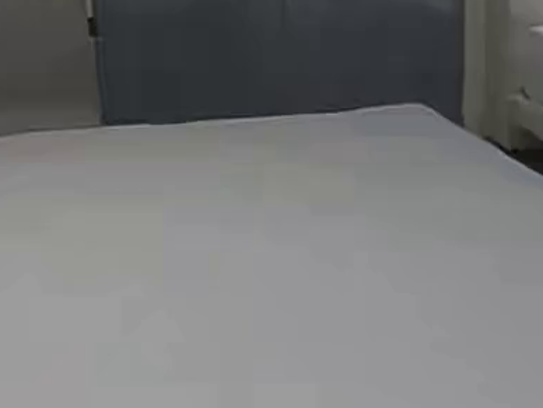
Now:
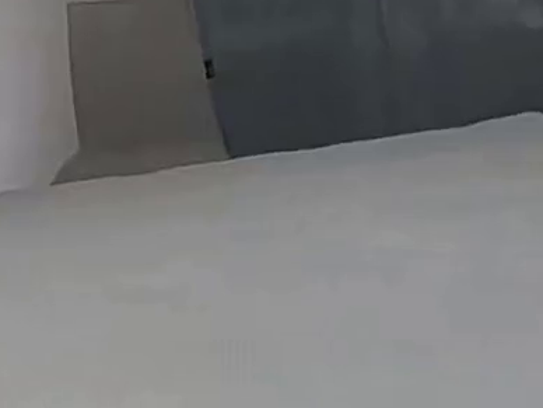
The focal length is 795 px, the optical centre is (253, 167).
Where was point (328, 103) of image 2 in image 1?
[221, 70]
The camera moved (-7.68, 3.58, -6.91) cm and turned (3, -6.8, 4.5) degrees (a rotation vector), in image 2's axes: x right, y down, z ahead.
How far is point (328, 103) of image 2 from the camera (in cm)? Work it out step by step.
In image 1: (221, 70)
Lens distortion: small
Without the rotation = (221, 70) rotated by (-3, 6.8, -4.5) degrees = (309, 111)
Shift in x = 309 - 328 = -19 px
Pixels from centre = 309 - 253 = 56 px
Depth = (focal length * move right - pixels from centre * move ahead) / shift = (795 * (-7.68) - 56 * (-6.91)) / (-19) = (-6105.6 - (-386.96)) / (-19) = -5718.64 / (-19) = 301.0 cm
